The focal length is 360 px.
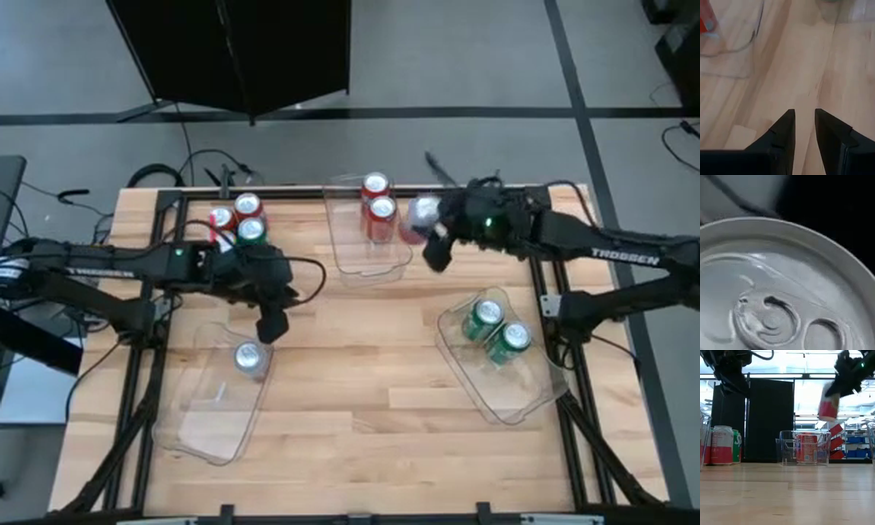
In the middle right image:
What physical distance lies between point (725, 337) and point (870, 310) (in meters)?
0.035

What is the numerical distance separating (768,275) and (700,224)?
447 mm

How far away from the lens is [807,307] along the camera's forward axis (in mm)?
79

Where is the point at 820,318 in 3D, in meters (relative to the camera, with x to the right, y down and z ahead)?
(0.007, 0.012, 0.078)

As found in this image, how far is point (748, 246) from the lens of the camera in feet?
0.282

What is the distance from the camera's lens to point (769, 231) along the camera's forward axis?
88 mm

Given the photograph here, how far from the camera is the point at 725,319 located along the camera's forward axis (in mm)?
71

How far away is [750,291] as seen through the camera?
0.078m

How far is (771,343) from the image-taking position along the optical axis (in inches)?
2.78

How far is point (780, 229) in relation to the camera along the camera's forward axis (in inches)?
3.51

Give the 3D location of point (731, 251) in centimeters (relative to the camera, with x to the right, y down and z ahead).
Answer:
(-1.3, -0.3, 8.4)

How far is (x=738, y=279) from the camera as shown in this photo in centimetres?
7.9

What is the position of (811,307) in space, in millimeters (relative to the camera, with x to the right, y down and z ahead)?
(5, 10, 79)

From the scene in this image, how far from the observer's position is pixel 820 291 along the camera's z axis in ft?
0.278

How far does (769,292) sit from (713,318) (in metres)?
0.014
